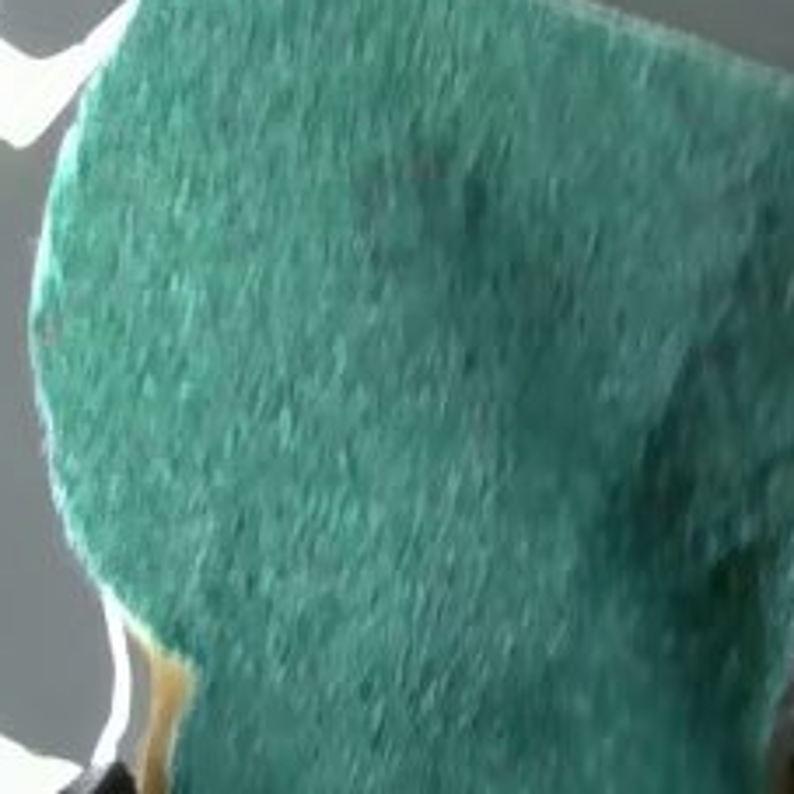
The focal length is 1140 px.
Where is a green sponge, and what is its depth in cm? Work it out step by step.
Position in the image: (519, 299)
Endpoints: (34, 355), (782, 687)
Size in the image = sqrt((782 - 34)**2 + (687 - 355)**2) = 818 px
True size ~ 6.1 cm
Distance from the camera = focal length * true size / size in the image = 1140 * 6.1 / 818 = 8.5 cm
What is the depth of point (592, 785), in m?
0.09
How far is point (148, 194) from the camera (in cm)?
7.9
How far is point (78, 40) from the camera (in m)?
0.10
